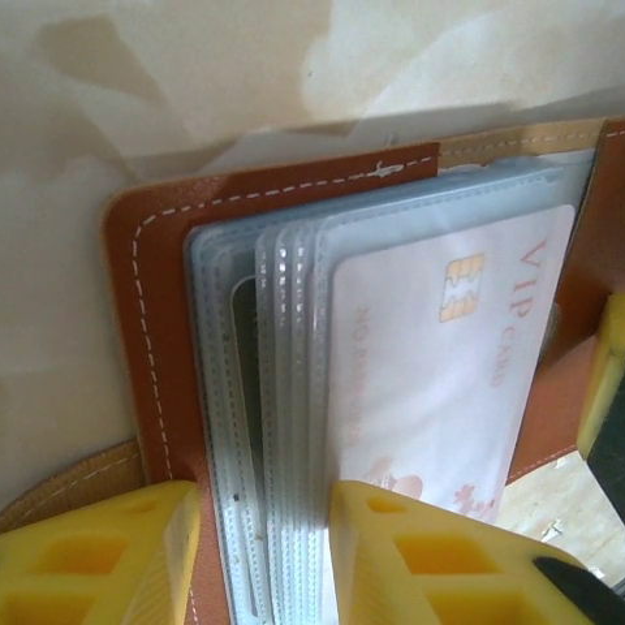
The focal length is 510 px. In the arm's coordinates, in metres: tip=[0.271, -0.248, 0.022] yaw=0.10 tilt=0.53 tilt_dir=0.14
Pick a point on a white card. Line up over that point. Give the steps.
White card: at (448, 378)
Spot straight below the gripper: (261, 503)
Offset right in the picture ≈ 0.036 m
Offset up in the picture ≈ 0.019 m
Picture right, in the arm's axes = (cos(yaw), sin(yaw)) = (cos(0.10), sin(0.10)) = (0.995, 0.100)
Picture up, in the arm's axes = (-sin(yaw), cos(yaw)) = (-0.100, 0.995)
Move = offset right × picture right + offset up × picture up = 0.036 × (0.995, 0.100) + 0.019 × (-0.100, 0.995) = (0.034, 0.023) m
Goal = tip + move = (0.271, -0.248) + (0.034, 0.023) = (0.305, -0.225) m
Distance to move = √(0.034² + 0.023²) = 0.041 m
Lined up already (within 0.02 m)? 0.041 ≥ 0.02, so no
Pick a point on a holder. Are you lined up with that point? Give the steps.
Holder: at (151, 274)
Spot straight below the gripper: (261, 503)
Offset right in the picture ≈ -0.016 m
Offset up in the picture ≈ 0.046 m
Picture right, in the arm's axes = (cos(yaw), sin(yaw)) = (cos(0.10), sin(0.10)) = (0.995, 0.100)
Picture up, in the arm's axes = (-sin(yaw), cos(yaw)) = (-0.100, 0.995)
Move = offset right × picture right + offset up × picture up = -0.016 × (0.995, 0.100) + 0.046 × (-0.100, 0.995) = (-0.021, 0.044) m
Goal = tip + move = (0.271, -0.248) + (-0.021, 0.044) = (0.250, -0.204) m
Distance to move = √((-0.021)² + 0.044²) = 0.049 m
Lined up (within 0.02 m)? 0.049 ≥ 0.02, so no
